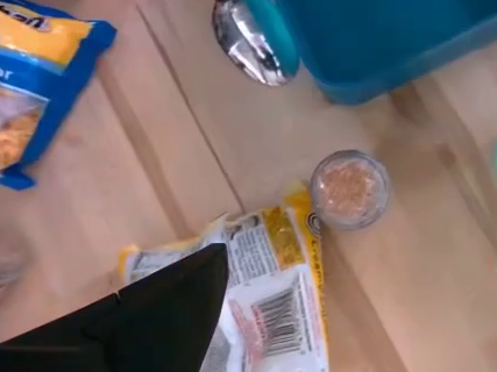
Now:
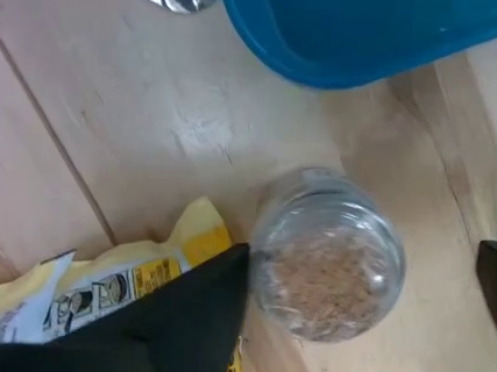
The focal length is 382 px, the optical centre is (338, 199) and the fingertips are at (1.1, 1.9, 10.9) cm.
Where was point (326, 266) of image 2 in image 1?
[346, 178]
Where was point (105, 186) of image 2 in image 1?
[241, 182]
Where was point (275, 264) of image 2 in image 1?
[322, 177]
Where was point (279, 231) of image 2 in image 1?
[324, 165]
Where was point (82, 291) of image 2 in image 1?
[236, 225]
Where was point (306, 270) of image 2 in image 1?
[336, 180]
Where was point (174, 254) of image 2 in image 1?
[280, 202]
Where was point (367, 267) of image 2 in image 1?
[366, 179]
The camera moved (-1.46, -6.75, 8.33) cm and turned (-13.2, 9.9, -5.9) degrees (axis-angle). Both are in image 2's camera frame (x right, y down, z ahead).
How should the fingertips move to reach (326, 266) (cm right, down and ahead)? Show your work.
Match in image 1: (346, 178)
Lens distortion: small
Without the rotation = (346, 178) rotated by (13.2, -9.9, 5.9) degrees = (285, 84)
Parallax in y = 84 - 266 = -182 px
Pixels from centre = 84 - 199 = -115 px
Depth = (focal length × move down - pixels from centre × move ahead) / parallax = (382 × (-6.75) - (-115) × 8.33) / (-182) = (-2578.5 - (-957.95)) / (-182) = -1620.55 / (-182) = 8.9 cm
Right of the camera = (x - centre x) × depth / focal length = (326 - 338) × 8.9 / 382 = -0.3 cm
Down from the camera = (y - centre y) × depth / focal length = (266 - 199) × 8.9 / 382 = 1.6 cm
From the fingertips = (right, down, depth) - fingertips = (-0.3, 1.6, 8.9) - (1.1, 1.9, 10.9) = (-1.4, -0.3, -2.0) cm
If I closed now, would that point be between the fingertips? yes
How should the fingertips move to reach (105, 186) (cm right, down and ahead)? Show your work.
Match in image 1: (241, 182)
Lens distortion: small
Without the rotation = (241, 182) rotated by (13.2, -9.9, 5.9) degrees = (168, 72)
Parallax in y = 72 - 186 = -114 px
Pixels from centre = 72 - 199 = -127 px
Depth = (focal length × move down - pixels from centre × move ahead) / parallax = (382 × (-6.75) - (-127) × 8.33) / (-114) = (-2578.5 - (-1057.91)) / (-114) = -1520.59 / (-114) = 13.3 cm
Right of the camera = (x - centre x) × depth / focal length = (105 - 338) × 13.3 / 382 = -8.1 cm
Down from the camera = (y - centre y) × depth / focal length = (186 - 199) × 13.3 / 382 = -0.5 cm
From the fingertips = (right, down, depth) - fingertips = (-8.1, -0.5, 13.3) - (1.1, 1.9, 10.9) = (-9.2, -2.4, 2.4) cm
If I closed now, would that point be between the fingertips? no
